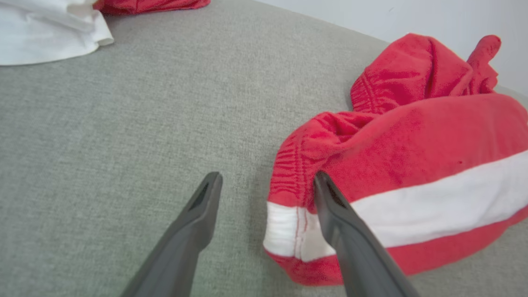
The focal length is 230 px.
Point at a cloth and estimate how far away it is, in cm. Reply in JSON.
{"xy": [443, 173], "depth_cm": 11.6}
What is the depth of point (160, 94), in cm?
14.8
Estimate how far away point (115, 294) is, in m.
0.09
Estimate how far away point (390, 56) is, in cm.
17.3
